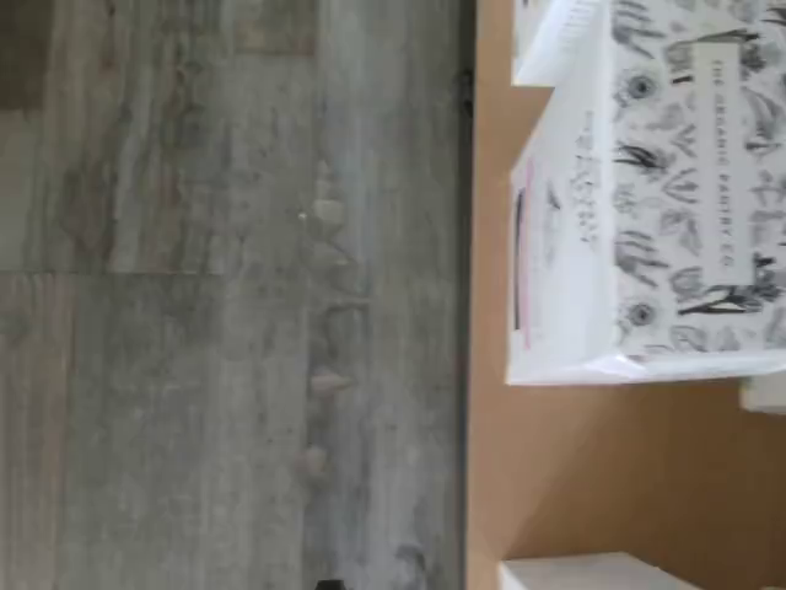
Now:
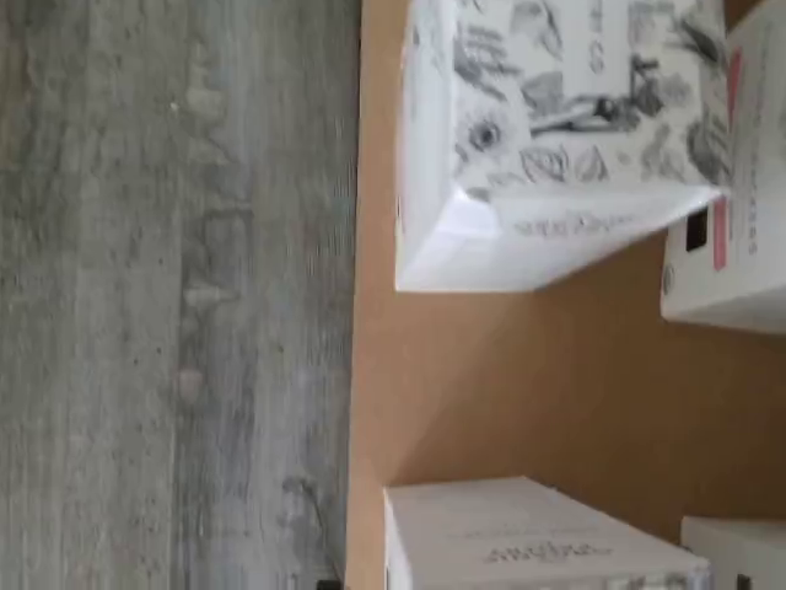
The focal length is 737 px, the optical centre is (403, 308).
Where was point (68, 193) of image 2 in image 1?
[213, 293]
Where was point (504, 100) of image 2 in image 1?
[656, 287]
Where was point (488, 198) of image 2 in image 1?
[643, 361]
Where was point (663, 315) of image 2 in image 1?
[744, 406]
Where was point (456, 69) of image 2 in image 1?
[616, 264]
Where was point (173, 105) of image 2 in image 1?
[302, 214]
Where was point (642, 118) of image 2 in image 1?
[764, 303]
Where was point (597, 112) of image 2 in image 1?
[729, 298]
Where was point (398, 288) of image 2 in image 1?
[509, 383]
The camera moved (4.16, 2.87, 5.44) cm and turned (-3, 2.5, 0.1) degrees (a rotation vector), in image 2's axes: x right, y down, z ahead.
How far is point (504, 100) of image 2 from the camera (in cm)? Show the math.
Match in image 1: (656, 287)
Lens distortion: small
Without the rotation = (656, 287) rotated by (3, -2.5, -0.1) degrees = (621, 248)
Shift in y = 248 - 100 = 148 px
Pixels from centre = 248 - 308 = -60 px
Depth = (focal length * move down - pixels from centre * move ahead) / shift = (737 * 2.87 - (-60) * 5.44) / 148 = (2115.19 - (-326.4)) / 148 = 2441.59 / 148 = 16.5 cm
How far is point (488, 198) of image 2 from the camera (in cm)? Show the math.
Match in image 1: (643, 361)
Lens distortion: small
Without the rotation = (643, 361) rotated by (3, -2.5, -0.1) degrees = (607, 321)
Shift in y = 321 - 198 = 123 px
Pixels from centre = 321 - 308 = 13 px
Depth = (focal length * move down - pixels from centre * move ahead) / shift = (737 * 2.87 - 13 * 5.44) / 123 = (2115.19 - 70.72) / 123 = 2044.47 / 123 = 16.6 cm
